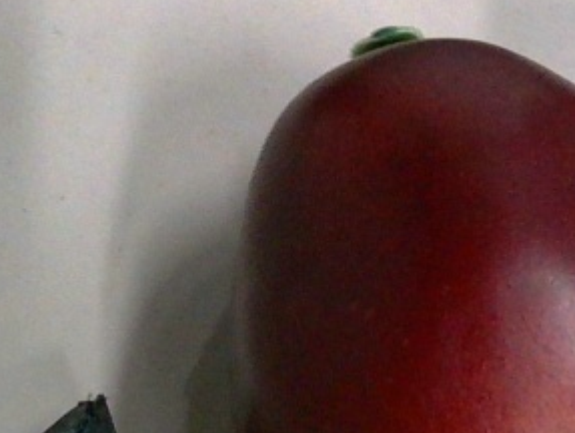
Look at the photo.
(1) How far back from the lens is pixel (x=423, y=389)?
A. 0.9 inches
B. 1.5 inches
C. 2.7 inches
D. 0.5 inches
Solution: C
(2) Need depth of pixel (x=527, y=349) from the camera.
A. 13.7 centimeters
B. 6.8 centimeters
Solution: B
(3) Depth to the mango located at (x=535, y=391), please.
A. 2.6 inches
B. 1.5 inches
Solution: A
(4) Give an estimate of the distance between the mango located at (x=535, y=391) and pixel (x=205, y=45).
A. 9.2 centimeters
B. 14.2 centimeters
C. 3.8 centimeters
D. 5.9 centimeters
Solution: A
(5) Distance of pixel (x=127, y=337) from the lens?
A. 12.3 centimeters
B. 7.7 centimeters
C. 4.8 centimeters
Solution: A
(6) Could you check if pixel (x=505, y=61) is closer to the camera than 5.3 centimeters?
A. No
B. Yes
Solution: A
